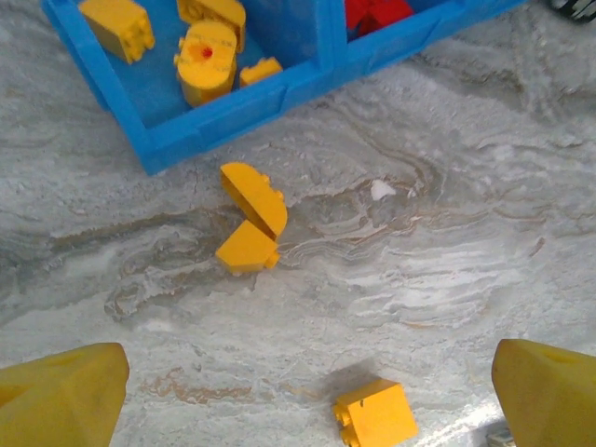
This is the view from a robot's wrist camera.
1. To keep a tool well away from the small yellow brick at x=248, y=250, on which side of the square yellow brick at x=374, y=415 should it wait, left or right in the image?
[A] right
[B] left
A
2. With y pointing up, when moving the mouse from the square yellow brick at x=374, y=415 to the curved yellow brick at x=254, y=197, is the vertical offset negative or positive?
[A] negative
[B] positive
B
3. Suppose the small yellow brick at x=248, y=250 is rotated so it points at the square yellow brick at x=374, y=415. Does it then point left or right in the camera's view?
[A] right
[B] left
A
